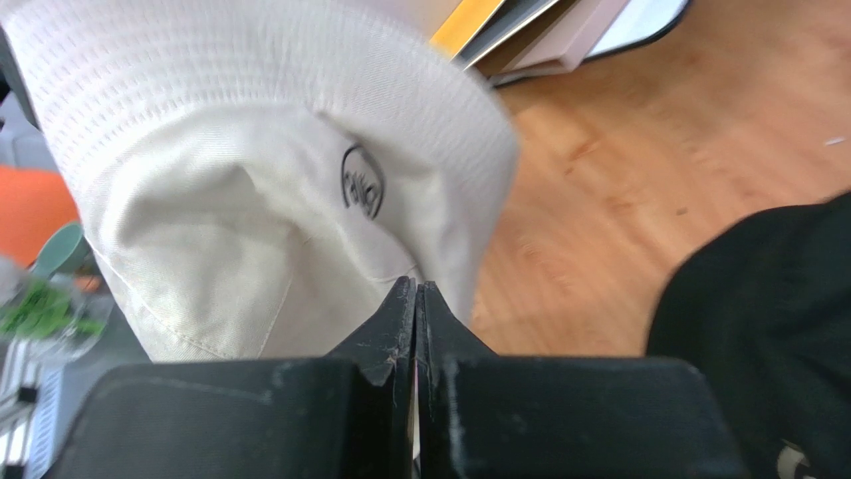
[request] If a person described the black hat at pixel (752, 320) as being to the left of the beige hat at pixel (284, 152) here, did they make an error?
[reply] Yes.
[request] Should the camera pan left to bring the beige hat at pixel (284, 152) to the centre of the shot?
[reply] Yes.
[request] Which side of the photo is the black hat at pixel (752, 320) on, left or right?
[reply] Right.
